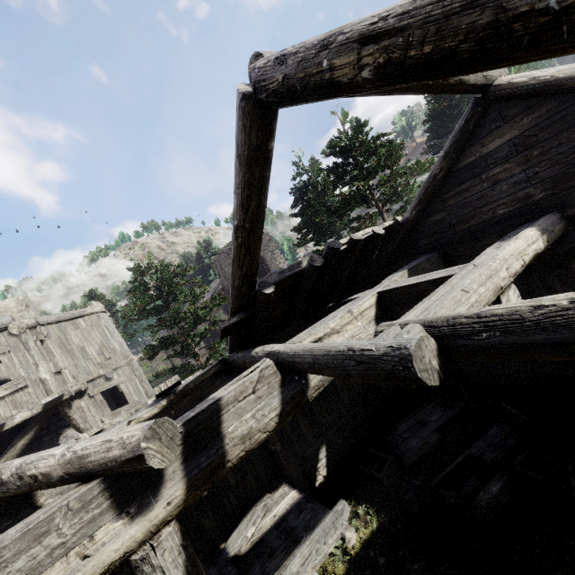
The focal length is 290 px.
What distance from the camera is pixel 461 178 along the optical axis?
5961mm

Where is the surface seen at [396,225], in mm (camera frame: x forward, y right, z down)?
(7172, 2723, -1535)

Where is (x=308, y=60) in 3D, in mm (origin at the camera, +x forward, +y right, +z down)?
(2217, 163, -1749)

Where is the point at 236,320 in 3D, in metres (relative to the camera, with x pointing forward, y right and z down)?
(4.99, -0.88, 0.57)

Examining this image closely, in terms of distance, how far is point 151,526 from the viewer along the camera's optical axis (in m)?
2.99

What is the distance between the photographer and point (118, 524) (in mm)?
2861

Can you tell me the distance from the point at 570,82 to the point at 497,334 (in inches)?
192

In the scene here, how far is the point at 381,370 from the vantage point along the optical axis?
2609 mm

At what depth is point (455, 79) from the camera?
14.8 feet

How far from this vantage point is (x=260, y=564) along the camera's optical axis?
471cm

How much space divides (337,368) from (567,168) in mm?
5162

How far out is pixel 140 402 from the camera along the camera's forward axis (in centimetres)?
1245

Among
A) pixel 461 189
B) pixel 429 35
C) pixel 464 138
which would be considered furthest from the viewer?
pixel 461 189

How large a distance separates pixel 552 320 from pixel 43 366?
1264cm

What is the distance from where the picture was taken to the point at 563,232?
4793 millimetres

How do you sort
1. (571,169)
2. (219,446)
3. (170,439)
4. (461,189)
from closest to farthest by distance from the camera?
(170,439) → (219,446) → (571,169) → (461,189)

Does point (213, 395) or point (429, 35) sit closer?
point (429, 35)

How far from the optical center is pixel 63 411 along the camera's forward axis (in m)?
9.68

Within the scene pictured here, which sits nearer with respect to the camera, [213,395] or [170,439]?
[170,439]

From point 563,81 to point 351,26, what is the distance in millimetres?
4651

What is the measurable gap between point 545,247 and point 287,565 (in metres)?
6.27

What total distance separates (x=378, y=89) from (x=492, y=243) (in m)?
5.02

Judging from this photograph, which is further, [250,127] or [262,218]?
[262,218]
